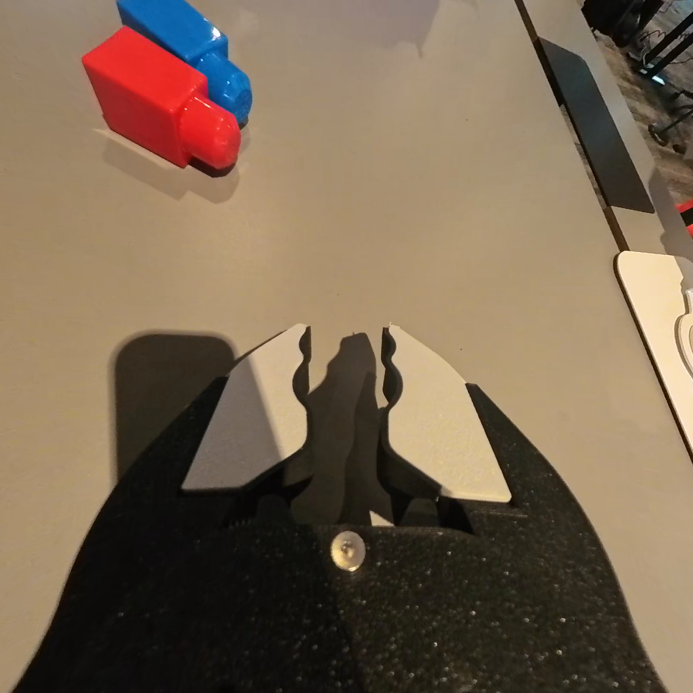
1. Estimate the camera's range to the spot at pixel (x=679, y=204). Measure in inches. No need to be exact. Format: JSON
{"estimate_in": 97}
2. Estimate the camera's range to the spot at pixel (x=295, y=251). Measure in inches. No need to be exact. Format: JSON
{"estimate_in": 7}
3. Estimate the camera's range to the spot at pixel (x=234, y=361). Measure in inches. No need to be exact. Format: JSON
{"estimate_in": 6}
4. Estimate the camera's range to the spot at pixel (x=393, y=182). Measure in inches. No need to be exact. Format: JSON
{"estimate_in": 8}
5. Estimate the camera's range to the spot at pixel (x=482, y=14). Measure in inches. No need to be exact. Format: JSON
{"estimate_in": 13}
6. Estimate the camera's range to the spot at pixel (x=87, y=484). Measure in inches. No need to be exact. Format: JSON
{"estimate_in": 4}
